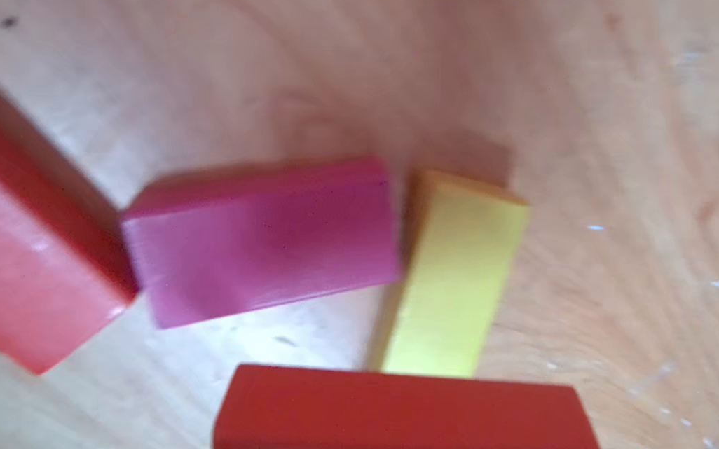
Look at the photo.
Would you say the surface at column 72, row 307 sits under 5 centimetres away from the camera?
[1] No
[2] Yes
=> [1] No
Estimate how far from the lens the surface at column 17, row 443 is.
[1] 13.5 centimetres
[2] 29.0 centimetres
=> [1] 13.5 centimetres
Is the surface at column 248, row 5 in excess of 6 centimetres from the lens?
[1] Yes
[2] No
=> [1] Yes
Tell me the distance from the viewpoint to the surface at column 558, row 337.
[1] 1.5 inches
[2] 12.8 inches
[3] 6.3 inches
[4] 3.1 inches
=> [3] 6.3 inches
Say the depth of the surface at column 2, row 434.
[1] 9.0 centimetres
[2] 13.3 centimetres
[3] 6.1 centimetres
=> [2] 13.3 centimetres
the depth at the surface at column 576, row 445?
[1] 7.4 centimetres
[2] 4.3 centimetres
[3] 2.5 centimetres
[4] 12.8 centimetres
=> [1] 7.4 centimetres
